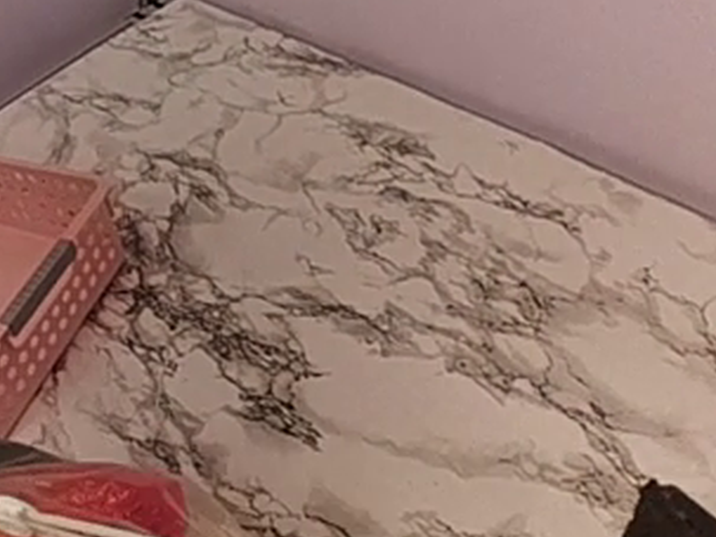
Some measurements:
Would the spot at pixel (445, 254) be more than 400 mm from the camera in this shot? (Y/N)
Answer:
Y
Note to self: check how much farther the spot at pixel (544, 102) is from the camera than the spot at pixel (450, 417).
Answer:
approximately 148 mm
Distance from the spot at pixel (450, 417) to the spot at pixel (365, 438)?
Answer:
approximately 55 mm
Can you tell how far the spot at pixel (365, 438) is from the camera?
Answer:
approximately 514 mm
